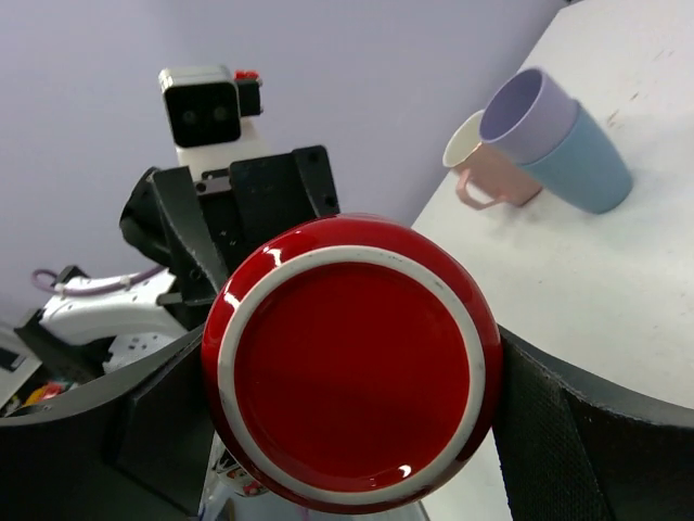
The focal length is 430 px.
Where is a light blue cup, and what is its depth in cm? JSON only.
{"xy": [583, 170], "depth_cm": 39.1}
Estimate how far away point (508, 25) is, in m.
0.77
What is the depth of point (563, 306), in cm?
41.4
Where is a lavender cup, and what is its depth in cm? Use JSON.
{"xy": [531, 114], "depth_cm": 35.6}
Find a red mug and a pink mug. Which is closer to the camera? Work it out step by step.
Red mug: pixel (352, 344), depth ≈ 10.7 cm
Pink mug: pixel (480, 165), depth ≈ 49.9 cm
Comparison: 10.7 < 49.9
Closer: red mug
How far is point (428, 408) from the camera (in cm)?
10.8
